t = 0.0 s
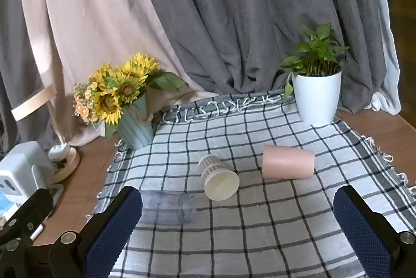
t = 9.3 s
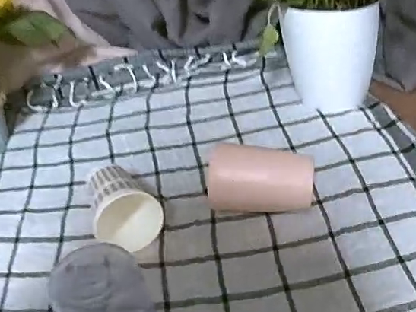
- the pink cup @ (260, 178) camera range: 0.47 meters.
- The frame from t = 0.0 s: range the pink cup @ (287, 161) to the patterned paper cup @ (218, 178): 0.14 meters.
